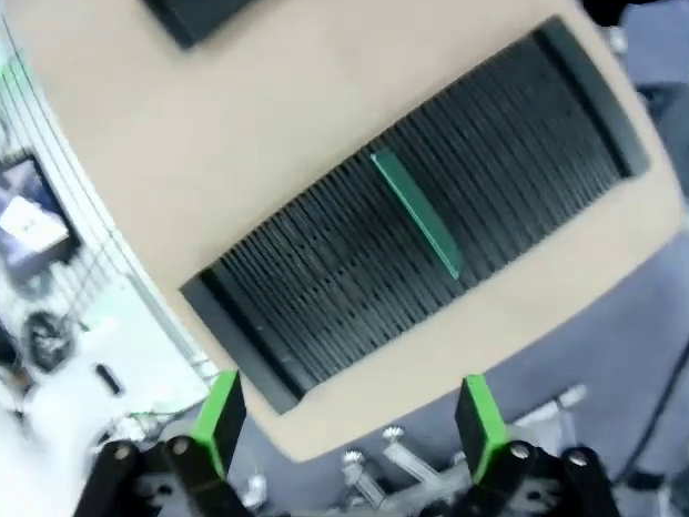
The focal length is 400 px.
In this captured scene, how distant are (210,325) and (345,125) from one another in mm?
248

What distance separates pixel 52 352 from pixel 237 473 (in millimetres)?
1252

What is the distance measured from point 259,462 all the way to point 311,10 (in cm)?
168.6

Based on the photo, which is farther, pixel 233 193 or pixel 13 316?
pixel 13 316

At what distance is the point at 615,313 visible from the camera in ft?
4.141

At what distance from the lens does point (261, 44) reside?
37.7 centimetres

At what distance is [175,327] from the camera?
1.968 feet

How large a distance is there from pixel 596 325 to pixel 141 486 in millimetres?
1579

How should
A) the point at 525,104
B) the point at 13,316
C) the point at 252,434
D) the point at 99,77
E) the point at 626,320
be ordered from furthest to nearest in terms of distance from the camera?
the point at 252,434
the point at 626,320
the point at 13,316
the point at 99,77
the point at 525,104

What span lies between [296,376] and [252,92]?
1.015 ft

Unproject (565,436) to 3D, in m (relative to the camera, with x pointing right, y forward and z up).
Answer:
(0.923, 1.356, -0.735)

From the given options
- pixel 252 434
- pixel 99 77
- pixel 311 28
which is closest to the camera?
pixel 311 28

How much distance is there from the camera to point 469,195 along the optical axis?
1.203 ft

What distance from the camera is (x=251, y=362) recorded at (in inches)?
15.58

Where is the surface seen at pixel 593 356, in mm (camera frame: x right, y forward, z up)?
(974, 1307, -377)

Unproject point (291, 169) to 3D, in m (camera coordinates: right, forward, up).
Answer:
(-0.055, 0.401, 0.092)

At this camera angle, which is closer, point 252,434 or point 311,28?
point 311,28

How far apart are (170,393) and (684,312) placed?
184.7 cm

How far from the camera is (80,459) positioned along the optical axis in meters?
0.357

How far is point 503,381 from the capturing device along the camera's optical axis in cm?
136.5

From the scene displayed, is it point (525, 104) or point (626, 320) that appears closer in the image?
point (525, 104)

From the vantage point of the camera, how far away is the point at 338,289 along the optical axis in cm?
39.8

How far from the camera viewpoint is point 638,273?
1218 millimetres
